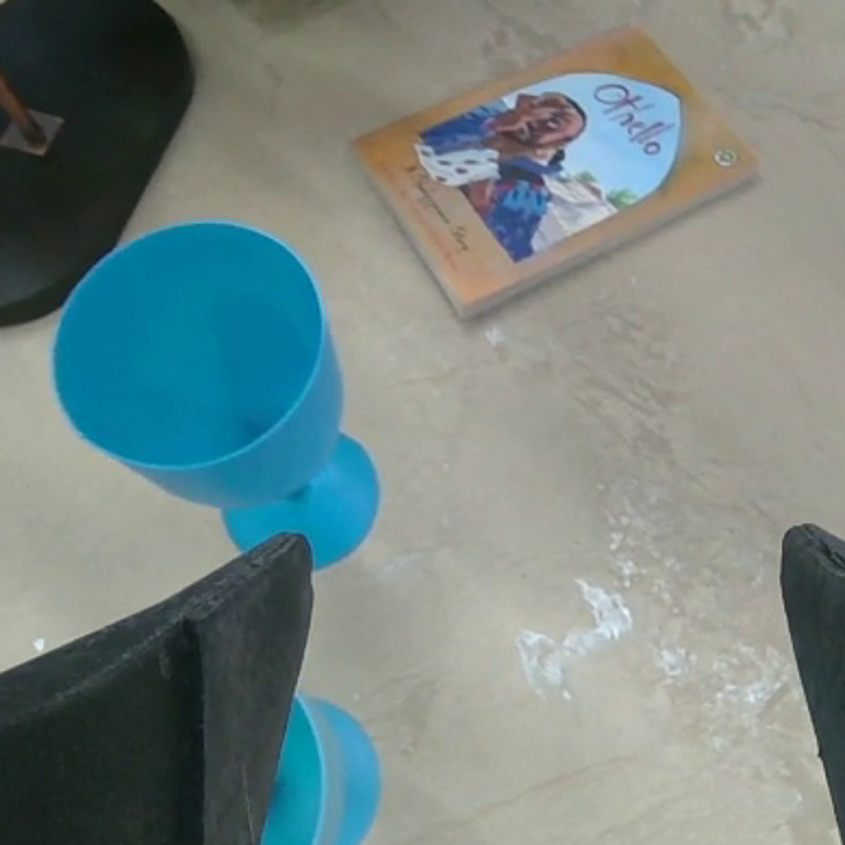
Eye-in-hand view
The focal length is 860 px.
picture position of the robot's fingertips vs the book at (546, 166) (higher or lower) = lower
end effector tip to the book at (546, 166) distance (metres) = 0.376
